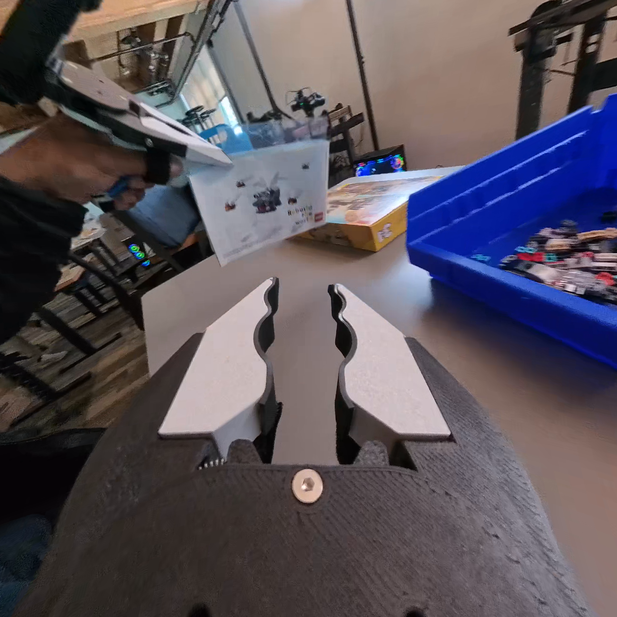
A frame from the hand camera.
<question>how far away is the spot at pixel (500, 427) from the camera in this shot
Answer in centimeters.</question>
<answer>17.2 cm</answer>
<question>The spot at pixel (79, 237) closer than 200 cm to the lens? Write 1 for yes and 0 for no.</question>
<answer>0</answer>
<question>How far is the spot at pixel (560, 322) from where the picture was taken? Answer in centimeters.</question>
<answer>17.7 cm</answer>
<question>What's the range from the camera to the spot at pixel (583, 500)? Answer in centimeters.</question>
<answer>13.6 cm</answer>
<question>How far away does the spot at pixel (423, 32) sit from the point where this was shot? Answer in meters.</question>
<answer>2.190 m</answer>
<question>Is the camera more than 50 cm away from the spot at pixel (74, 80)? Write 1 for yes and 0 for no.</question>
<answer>0</answer>
